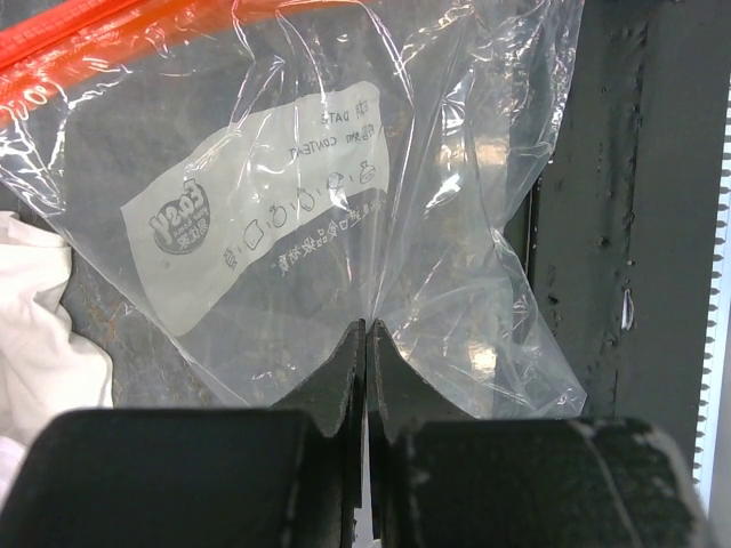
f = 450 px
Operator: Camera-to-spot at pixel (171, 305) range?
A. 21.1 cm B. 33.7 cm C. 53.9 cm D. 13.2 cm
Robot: B
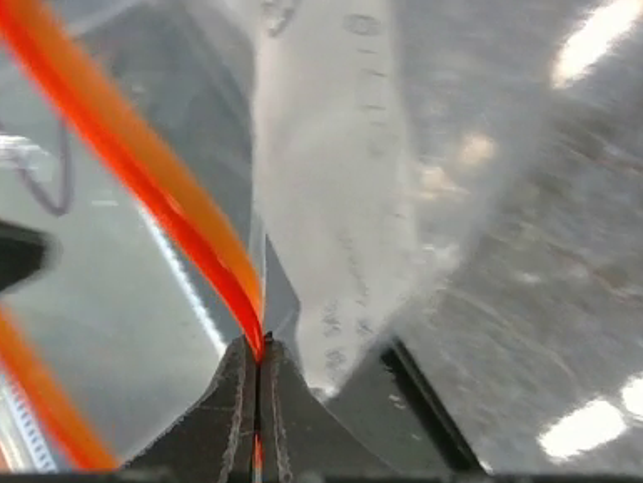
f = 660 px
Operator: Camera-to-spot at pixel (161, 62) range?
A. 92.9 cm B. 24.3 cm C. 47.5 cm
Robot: C
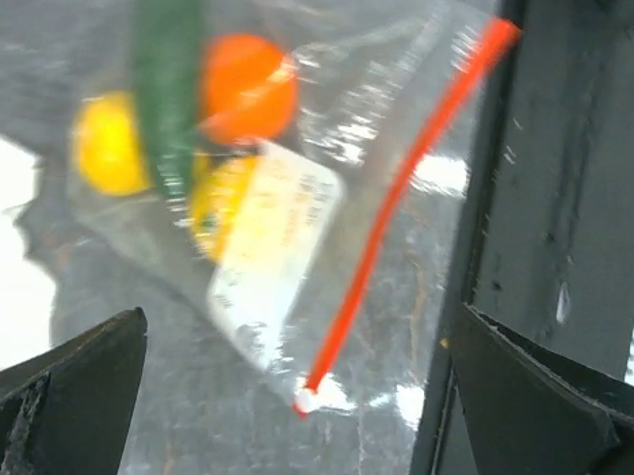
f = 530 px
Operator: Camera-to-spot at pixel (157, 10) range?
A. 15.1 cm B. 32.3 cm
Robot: B
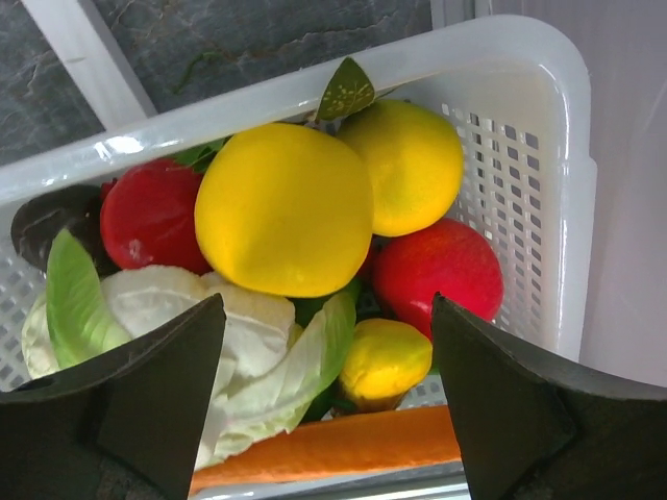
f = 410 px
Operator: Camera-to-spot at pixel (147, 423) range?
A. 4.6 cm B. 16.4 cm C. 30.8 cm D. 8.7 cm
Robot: D
